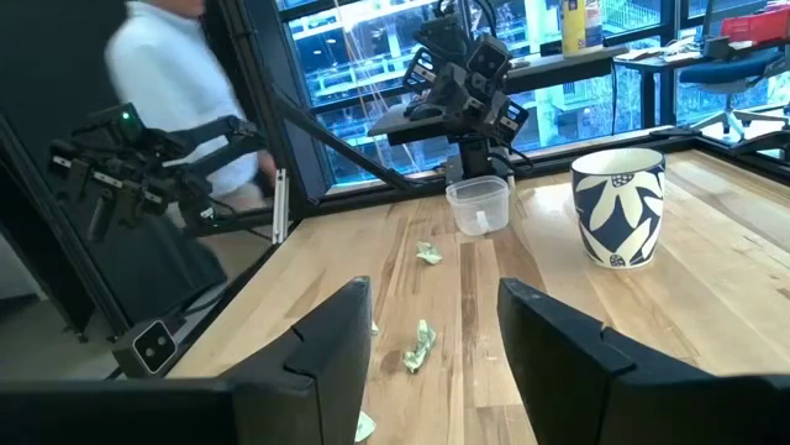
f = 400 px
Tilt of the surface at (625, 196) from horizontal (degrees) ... 89 degrees
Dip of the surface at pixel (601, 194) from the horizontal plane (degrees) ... 86 degrees
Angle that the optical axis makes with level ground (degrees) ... 21 degrees
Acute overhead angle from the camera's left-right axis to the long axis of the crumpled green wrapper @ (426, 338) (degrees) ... 67 degrees
